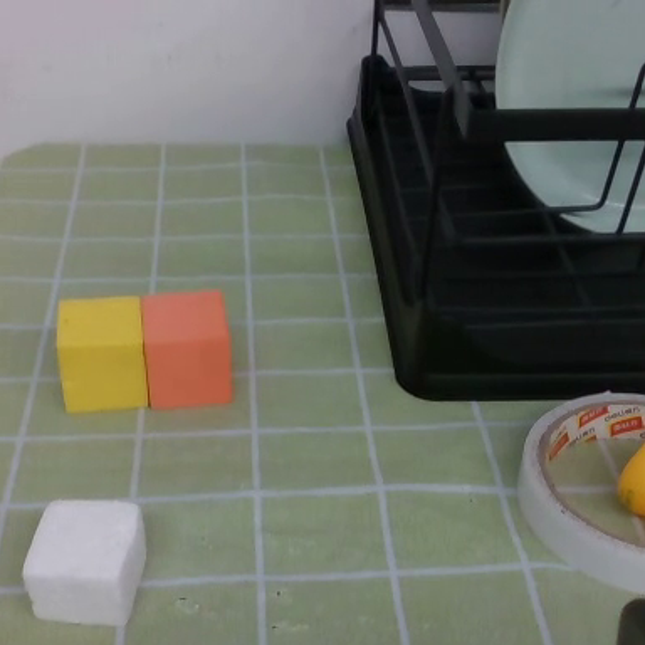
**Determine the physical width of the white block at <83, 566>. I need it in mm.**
About 40 millimeters across.

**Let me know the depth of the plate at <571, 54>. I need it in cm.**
Looks like 51.5 centimeters.

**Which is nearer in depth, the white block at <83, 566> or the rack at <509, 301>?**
I'd say the white block.

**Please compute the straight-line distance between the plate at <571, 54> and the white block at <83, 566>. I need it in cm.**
Looks like 35.7 centimeters.

